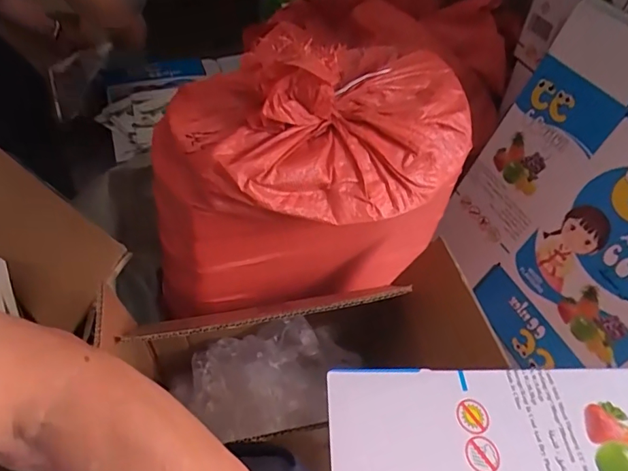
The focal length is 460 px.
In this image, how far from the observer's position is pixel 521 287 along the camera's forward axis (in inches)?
39.71

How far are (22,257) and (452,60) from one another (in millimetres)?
1096

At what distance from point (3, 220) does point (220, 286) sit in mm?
380

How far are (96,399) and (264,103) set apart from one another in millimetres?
364

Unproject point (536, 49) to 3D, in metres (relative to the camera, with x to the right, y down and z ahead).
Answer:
(0.566, -0.474, 1.183)

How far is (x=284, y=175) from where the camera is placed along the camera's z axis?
1.751 ft

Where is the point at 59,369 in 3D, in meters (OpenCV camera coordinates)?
(-0.152, 0.080, 0.277)

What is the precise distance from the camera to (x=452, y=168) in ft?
2.062

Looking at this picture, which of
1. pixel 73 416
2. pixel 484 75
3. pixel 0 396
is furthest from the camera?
pixel 484 75

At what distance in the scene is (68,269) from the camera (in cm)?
73.2

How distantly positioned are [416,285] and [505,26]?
35.31 inches

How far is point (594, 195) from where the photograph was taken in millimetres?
882

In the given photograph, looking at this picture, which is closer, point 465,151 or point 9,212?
point 465,151

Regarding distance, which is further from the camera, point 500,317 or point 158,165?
point 500,317

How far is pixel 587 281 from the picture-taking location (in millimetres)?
883

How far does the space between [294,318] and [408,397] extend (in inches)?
12.30

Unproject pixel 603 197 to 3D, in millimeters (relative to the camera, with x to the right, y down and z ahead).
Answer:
(538, -71, 863)

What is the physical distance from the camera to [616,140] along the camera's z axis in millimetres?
856

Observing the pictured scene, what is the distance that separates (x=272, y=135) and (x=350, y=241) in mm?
237

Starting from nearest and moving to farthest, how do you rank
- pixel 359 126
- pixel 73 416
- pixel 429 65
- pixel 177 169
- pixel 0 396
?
pixel 0 396
pixel 73 416
pixel 177 169
pixel 359 126
pixel 429 65

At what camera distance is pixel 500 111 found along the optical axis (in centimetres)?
128.4

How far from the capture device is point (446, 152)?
62.3 centimetres
